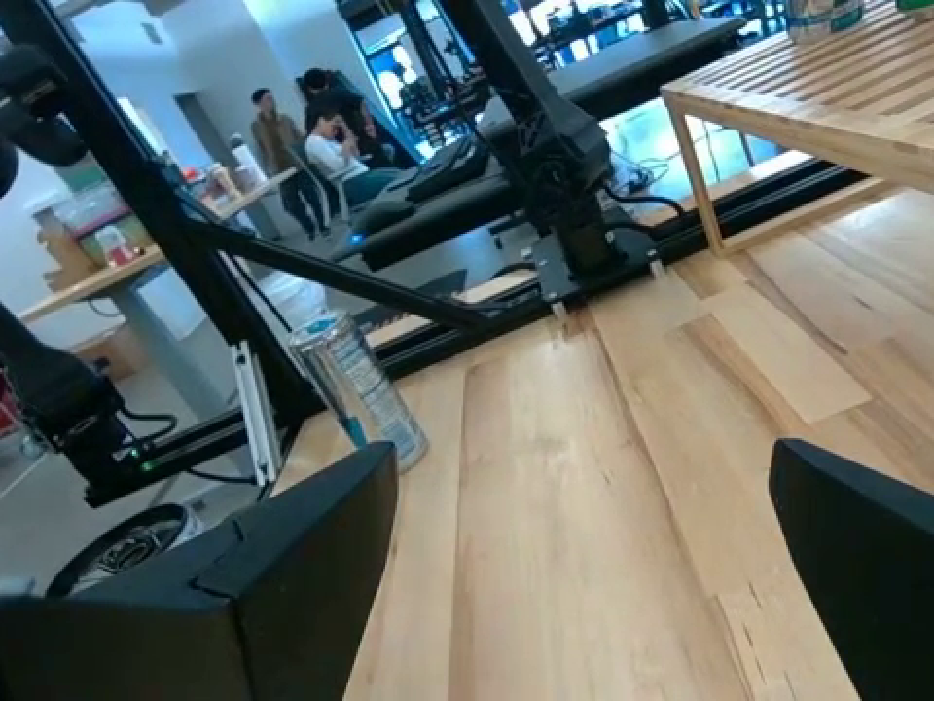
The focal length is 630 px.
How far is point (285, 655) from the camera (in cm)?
6.8
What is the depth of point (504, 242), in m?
1.02
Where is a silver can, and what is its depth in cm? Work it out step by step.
Pixel: (327, 343)
Opposite edges: (311, 320), (409, 467)
Size in the image = √((409 − 311)² + (467 − 320)²) = 177 px
True size ≈ 14.0 cm
Depth = focal length × true size ÷ size in the image = 630 × 14.0 ÷ 177 = 49.8 cm
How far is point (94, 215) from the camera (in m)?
2.38
